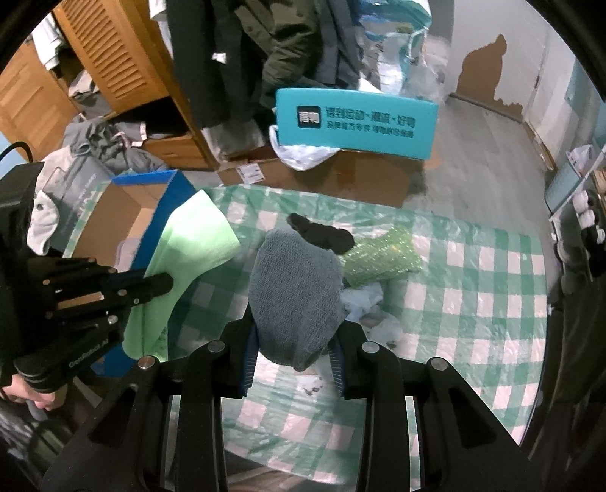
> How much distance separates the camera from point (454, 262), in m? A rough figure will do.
0.28
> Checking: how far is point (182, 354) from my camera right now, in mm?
279
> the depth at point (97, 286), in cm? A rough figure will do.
13
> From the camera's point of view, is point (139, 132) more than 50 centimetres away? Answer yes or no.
yes
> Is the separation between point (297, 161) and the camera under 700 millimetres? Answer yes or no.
yes
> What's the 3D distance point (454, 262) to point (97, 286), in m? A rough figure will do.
0.41
